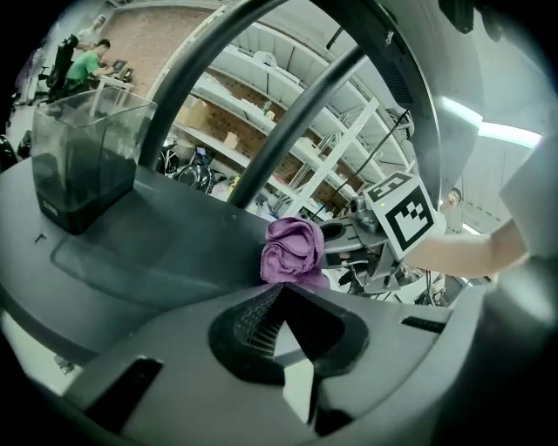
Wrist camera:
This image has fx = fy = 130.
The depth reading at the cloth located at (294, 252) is 5.8 inches.
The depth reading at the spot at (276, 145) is 8.5 inches.
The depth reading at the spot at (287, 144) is 8.6 inches.
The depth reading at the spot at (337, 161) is 71.5 inches.
